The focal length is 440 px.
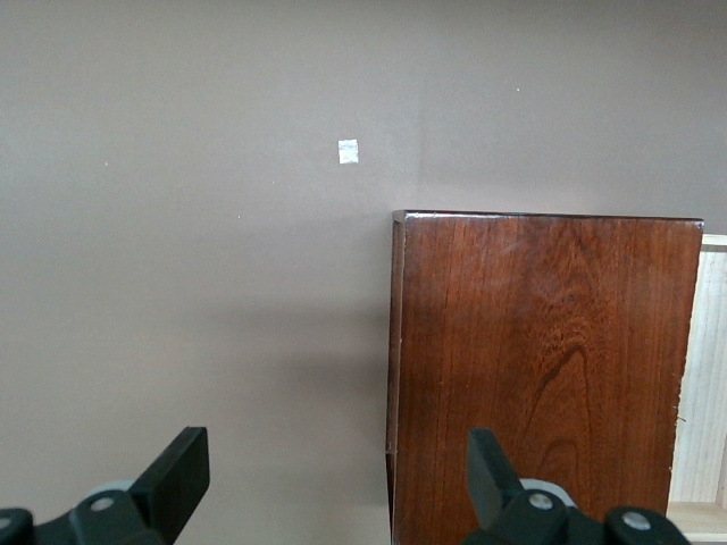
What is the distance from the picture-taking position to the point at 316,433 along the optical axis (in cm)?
61.5

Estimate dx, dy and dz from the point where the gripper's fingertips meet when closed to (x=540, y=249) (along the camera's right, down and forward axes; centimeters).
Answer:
(15.8, -8.6, 21.0)

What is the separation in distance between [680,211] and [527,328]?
365 mm

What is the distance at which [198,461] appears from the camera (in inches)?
5.64

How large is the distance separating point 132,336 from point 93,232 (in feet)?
0.485

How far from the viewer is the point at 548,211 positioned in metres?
0.578

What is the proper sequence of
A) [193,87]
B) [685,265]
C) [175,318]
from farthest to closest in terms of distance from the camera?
[175,318], [193,87], [685,265]

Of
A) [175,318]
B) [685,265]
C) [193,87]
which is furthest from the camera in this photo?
[175,318]

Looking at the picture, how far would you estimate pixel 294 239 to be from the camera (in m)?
0.580

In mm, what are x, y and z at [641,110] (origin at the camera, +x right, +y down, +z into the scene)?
(353, -215, 562)

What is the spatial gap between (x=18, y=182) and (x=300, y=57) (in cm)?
40.0

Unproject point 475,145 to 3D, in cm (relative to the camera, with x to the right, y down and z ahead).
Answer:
(14.0, -17.0, 56.6)

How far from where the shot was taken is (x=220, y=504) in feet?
2.061

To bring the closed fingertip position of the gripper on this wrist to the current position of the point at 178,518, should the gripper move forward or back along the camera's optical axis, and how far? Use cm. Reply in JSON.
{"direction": "back", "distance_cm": 3.5}

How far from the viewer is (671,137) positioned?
0.567m

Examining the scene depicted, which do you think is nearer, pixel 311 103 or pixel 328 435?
pixel 311 103

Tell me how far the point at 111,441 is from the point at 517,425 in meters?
0.551

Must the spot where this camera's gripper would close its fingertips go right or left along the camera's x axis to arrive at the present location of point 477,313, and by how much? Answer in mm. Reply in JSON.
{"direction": "right", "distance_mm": 106}

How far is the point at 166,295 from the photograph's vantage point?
23.19 inches

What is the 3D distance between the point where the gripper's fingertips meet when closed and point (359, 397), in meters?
0.456

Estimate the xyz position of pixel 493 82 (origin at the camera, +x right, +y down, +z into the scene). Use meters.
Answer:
(0.161, -0.248, 0.556)

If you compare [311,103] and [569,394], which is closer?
[569,394]

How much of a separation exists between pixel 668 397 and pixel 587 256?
152mm

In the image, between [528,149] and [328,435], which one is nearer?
[528,149]

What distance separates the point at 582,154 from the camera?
1.866ft

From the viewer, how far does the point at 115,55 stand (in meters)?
0.548

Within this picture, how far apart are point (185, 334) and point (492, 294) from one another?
1.379ft
